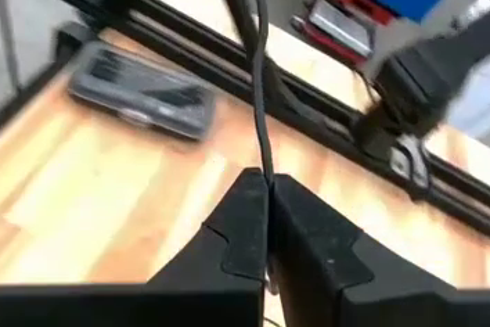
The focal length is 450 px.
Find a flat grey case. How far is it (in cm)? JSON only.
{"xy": [137, 90], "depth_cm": 47.6}
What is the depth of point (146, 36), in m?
0.549
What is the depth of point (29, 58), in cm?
143.3
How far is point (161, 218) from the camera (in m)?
0.422
